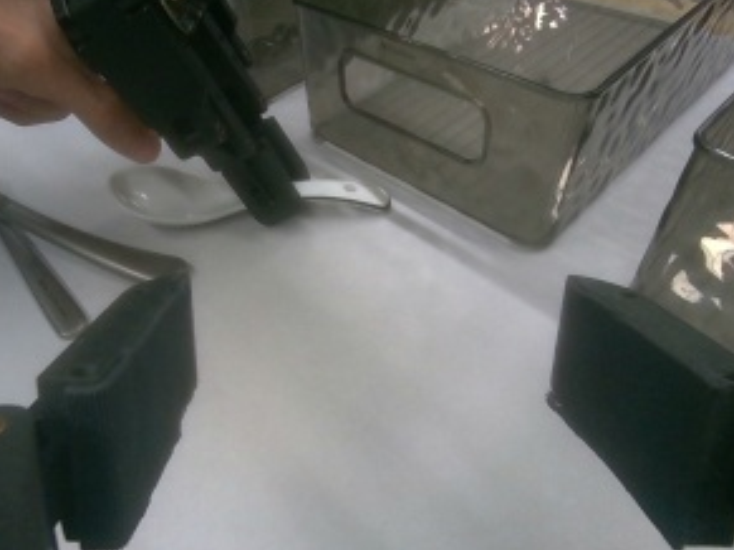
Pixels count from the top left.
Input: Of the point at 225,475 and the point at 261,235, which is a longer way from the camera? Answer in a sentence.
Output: The point at 261,235 is deeper.
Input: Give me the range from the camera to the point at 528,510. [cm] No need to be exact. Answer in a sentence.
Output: The point at 528,510 sits about 17 centimetres away.
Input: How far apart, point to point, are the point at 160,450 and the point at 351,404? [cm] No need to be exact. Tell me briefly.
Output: Just about 12 centimetres.
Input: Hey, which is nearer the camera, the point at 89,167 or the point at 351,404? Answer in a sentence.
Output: The point at 351,404 is closer to the camera.
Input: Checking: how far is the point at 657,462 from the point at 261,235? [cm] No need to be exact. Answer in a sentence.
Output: They're about 20 centimetres apart.
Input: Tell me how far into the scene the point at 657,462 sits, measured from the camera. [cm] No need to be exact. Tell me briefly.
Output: 8 centimetres.
